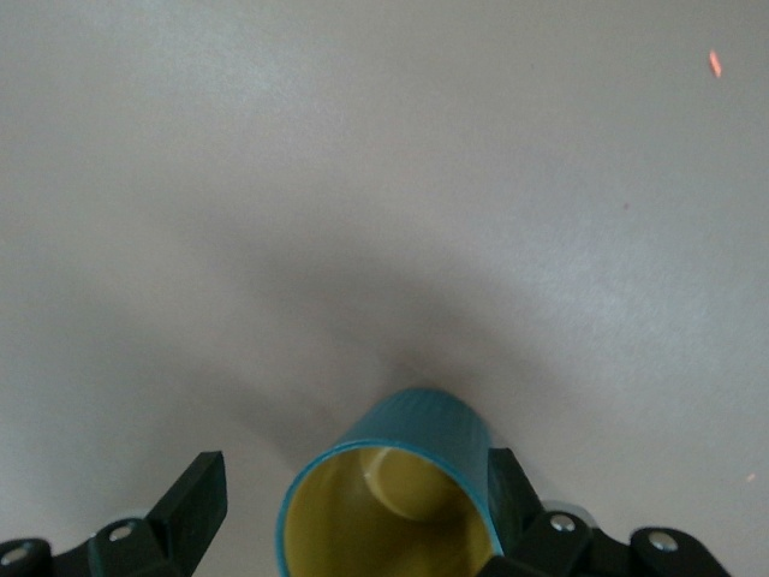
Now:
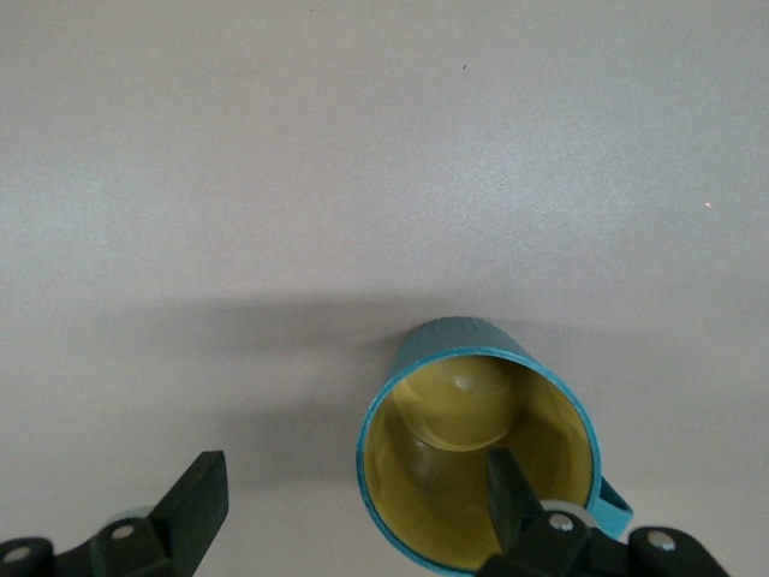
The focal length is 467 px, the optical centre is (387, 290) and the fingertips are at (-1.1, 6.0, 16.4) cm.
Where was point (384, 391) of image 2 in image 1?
[354, 444]
